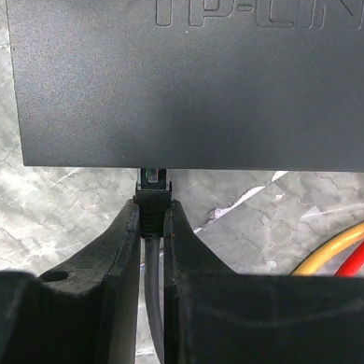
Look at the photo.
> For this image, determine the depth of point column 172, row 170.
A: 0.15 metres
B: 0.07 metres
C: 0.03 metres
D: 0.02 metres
A: 0.15 metres
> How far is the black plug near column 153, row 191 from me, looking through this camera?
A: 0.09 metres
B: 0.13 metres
B: 0.13 metres
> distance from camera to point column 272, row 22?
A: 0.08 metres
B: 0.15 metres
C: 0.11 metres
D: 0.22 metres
C: 0.11 metres
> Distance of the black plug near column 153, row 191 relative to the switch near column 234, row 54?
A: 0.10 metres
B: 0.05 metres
B: 0.05 metres
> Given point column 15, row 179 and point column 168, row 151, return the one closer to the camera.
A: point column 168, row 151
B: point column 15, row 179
A: point column 168, row 151
